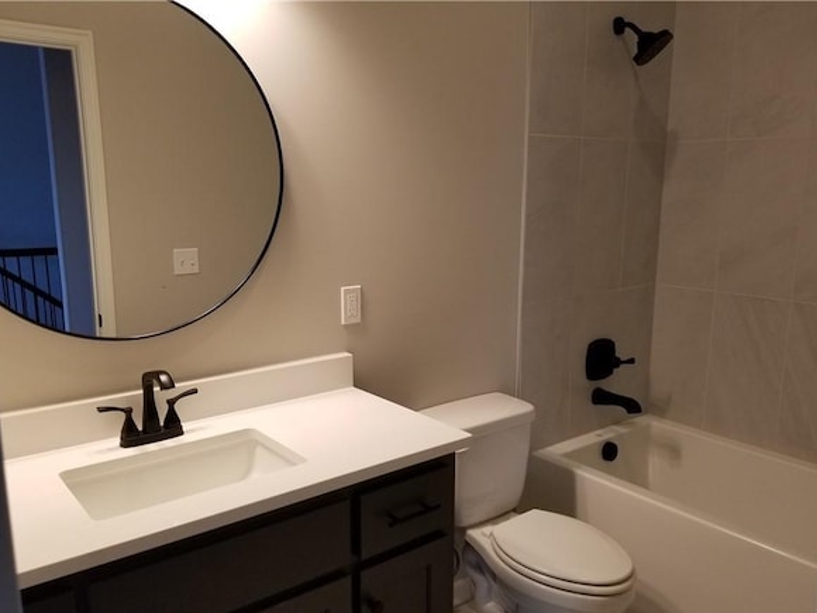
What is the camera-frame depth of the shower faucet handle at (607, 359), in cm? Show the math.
Opposite edges: (584, 360), (635, 360)
True size across the line of sight ≈ 19.4 cm
Size in the image = 635 - 584 = 51 px
Focal length ≈ 720 px
Depth = focal length · true size / size in the image = 720 · 19.4 / 51 = 273.9 cm
